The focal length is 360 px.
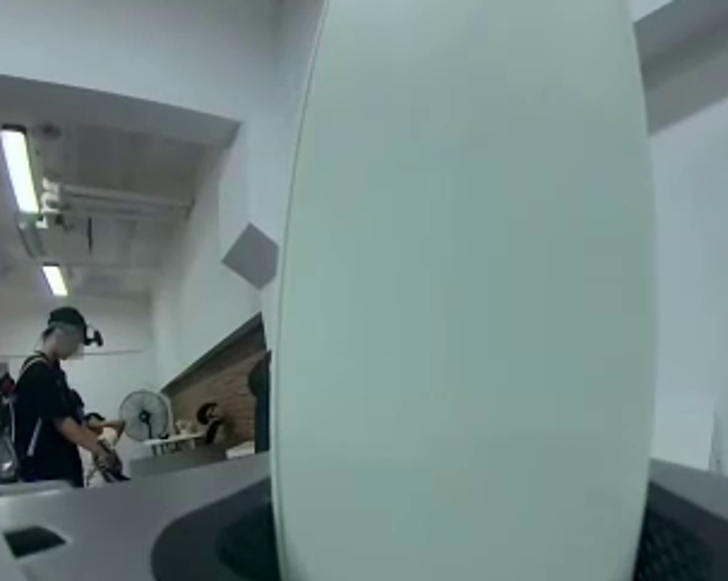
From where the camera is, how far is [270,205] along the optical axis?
1.416 meters

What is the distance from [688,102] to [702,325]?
0.454m

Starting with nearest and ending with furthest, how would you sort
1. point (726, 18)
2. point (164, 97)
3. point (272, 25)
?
point (726, 18)
point (164, 97)
point (272, 25)

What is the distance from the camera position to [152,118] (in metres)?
1.451

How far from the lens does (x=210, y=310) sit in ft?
9.154

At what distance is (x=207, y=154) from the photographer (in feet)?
10.161

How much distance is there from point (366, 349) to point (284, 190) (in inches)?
58.62

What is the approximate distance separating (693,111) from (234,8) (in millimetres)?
2126

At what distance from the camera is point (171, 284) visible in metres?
4.263

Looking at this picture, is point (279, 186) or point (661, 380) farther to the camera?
point (279, 186)

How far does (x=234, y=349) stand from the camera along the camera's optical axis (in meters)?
2.702

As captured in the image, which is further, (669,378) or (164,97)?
(164,97)

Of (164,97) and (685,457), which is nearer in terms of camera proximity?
(685,457)

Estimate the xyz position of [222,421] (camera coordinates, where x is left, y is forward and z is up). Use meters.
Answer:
(1.193, 2.982, -1.064)

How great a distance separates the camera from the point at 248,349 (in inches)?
96.65

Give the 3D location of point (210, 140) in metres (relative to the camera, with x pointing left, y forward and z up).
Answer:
(0.746, 1.651, 0.683)

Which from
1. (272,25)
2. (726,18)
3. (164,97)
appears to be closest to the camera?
(726,18)

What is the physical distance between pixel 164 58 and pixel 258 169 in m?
0.692

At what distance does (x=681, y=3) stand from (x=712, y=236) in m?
0.445

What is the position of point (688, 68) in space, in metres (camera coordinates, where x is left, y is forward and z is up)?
(-0.618, 0.456, 0.455)

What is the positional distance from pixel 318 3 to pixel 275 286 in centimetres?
127.5

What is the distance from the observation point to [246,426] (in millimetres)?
2622

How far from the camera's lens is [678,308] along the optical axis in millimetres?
520
